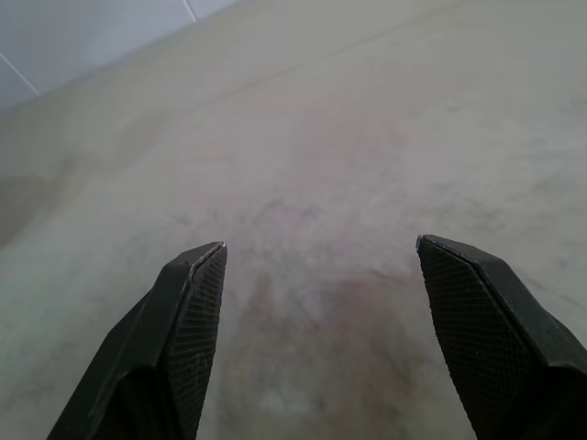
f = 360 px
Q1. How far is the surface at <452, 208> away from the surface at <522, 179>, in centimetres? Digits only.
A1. 2.7

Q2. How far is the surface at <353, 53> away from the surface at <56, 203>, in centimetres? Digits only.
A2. 25.8

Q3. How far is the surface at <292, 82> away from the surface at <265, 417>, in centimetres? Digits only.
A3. 22.4

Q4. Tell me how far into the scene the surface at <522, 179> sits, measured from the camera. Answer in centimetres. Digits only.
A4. 13.2

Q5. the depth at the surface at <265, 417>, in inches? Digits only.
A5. 4.2

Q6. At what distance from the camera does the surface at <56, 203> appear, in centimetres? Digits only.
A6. 28.8

